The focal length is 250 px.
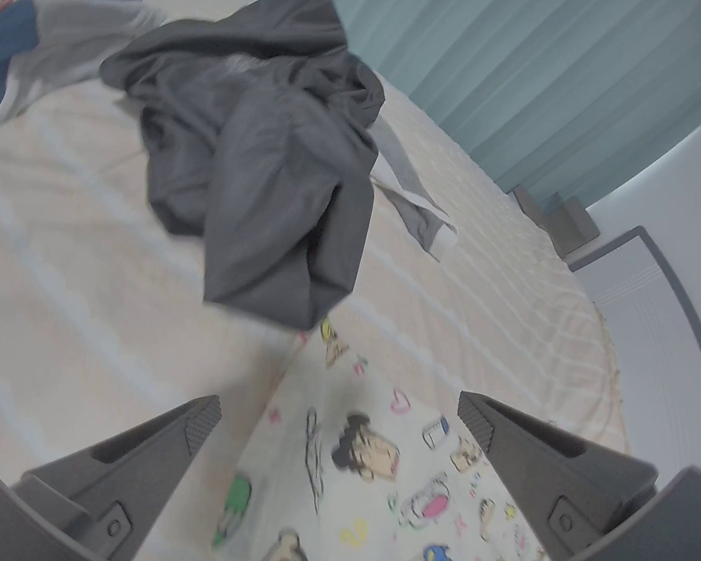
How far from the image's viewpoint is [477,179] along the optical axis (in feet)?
2.497

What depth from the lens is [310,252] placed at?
15.8 centimetres

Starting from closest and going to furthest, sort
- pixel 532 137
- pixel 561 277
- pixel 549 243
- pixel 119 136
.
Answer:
pixel 119 136 → pixel 561 277 → pixel 549 243 → pixel 532 137

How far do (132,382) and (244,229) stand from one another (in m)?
0.119

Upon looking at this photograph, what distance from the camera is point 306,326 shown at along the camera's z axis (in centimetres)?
17.9

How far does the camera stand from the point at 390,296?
271mm

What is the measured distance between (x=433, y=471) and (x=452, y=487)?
35mm

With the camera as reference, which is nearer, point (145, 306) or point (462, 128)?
point (145, 306)

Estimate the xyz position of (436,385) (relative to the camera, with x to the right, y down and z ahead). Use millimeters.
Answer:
(90, 109, 248)

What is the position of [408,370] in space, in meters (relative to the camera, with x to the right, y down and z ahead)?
(0.056, 0.087, 0.237)

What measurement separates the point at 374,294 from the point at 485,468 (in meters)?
0.233

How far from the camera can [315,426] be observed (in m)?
0.148

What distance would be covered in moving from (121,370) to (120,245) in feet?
0.293

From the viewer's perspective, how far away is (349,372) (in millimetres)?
192

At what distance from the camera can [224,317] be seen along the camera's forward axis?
167mm

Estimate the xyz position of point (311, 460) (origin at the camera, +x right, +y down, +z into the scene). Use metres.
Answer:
(-0.023, 0.110, 0.135)

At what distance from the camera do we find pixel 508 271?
20.47 inches

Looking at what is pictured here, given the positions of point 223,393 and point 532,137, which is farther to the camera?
point 532,137

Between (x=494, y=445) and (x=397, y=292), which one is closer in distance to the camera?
(x=494, y=445)

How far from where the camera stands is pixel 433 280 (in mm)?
331

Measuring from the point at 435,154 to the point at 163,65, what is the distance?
0.638 metres

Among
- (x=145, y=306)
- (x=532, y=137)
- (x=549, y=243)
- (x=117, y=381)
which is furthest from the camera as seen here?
(x=532, y=137)
